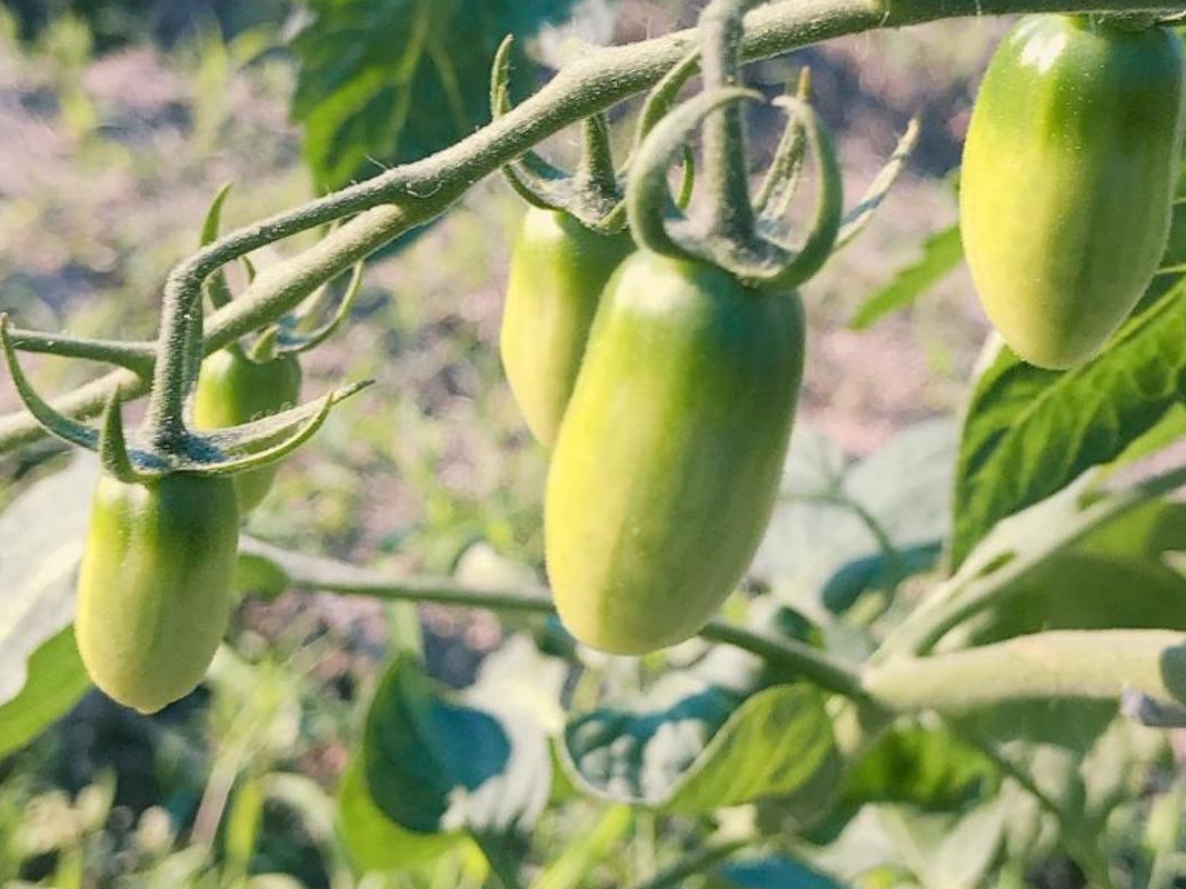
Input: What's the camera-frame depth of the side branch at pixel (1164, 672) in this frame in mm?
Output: It's 348 mm away.
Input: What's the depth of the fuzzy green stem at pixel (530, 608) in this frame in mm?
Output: It's 440 mm away.
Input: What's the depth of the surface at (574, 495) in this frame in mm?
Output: It's 292 mm away.
